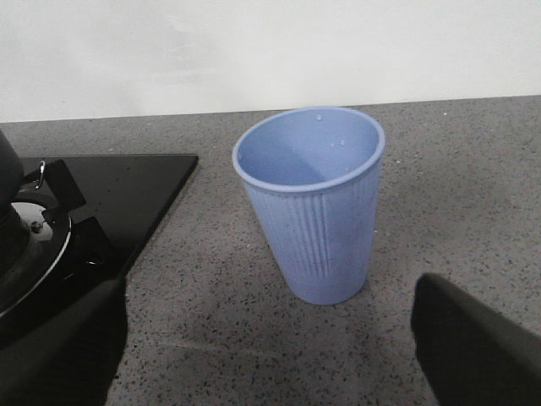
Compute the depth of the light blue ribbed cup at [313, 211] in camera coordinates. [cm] 19.9 centimetres
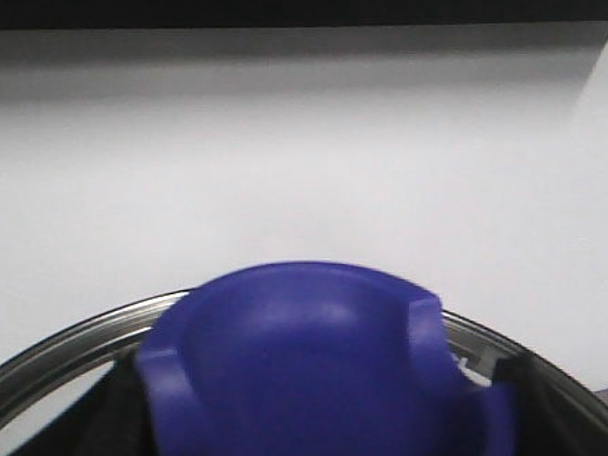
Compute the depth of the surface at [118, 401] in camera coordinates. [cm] 9.2 centimetres
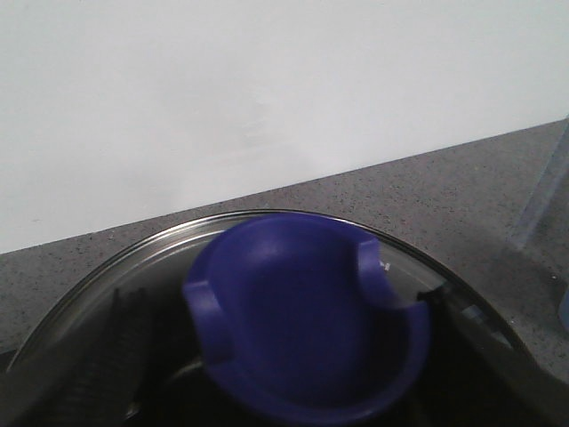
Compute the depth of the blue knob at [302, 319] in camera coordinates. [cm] 11.1 centimetres
